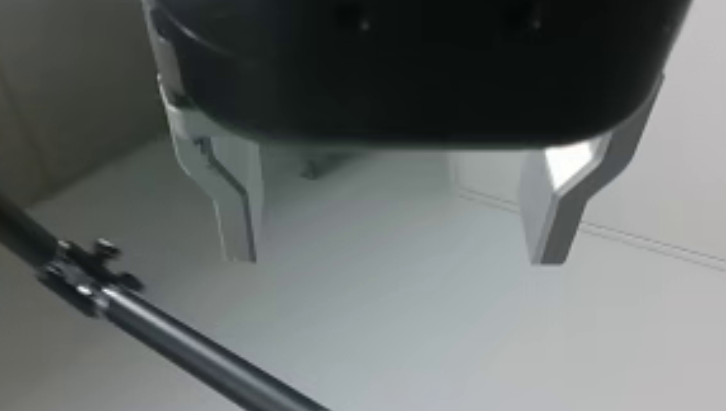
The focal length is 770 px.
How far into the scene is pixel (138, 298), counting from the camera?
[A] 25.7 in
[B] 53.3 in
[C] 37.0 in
A
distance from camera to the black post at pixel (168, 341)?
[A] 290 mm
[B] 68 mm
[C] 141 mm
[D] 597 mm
D
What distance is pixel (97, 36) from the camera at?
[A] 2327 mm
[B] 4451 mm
A
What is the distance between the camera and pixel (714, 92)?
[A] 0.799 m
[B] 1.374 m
B
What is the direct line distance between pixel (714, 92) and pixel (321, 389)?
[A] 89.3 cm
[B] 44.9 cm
A
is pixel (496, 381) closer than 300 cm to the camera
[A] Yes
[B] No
A
